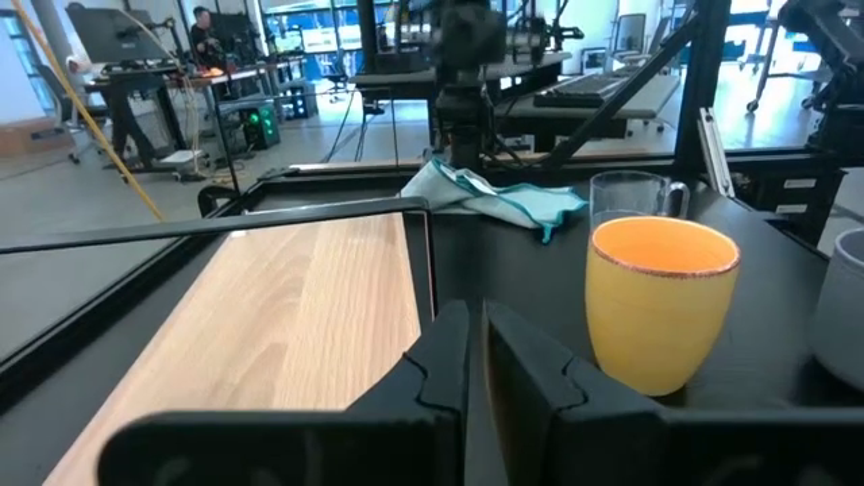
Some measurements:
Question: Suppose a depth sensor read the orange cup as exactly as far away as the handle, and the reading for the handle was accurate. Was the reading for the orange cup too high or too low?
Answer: too high

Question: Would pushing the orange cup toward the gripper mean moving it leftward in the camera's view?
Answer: yes

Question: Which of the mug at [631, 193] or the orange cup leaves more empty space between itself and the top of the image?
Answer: the orange cup

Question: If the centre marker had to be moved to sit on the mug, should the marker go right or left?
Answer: right

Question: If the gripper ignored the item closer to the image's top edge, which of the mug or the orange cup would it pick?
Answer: the orange cup

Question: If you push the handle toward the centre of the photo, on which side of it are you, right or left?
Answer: right

